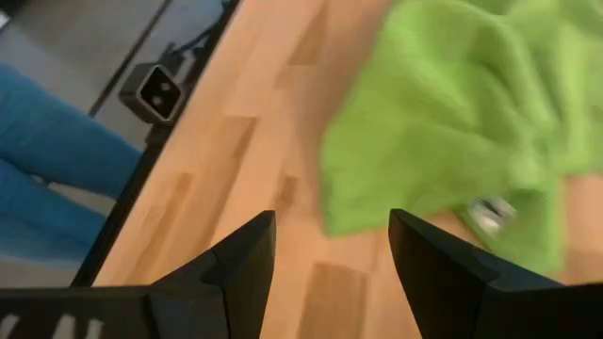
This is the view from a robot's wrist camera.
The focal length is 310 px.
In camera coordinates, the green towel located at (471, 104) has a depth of 8.1in.
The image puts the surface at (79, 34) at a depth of 77.7in.
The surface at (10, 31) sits 88.1in from the camera.
